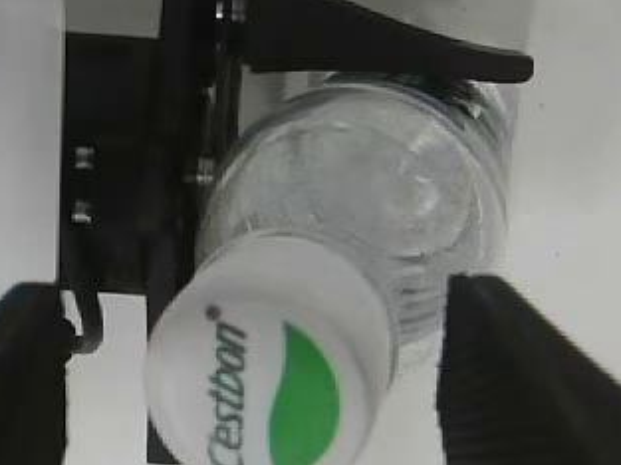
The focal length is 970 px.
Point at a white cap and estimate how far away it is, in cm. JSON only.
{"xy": [270, 352], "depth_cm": 11.3}
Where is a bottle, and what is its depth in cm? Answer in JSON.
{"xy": [364, 193], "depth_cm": 16.9}
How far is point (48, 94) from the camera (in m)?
0.154
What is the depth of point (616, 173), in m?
0.275
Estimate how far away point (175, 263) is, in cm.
22.0
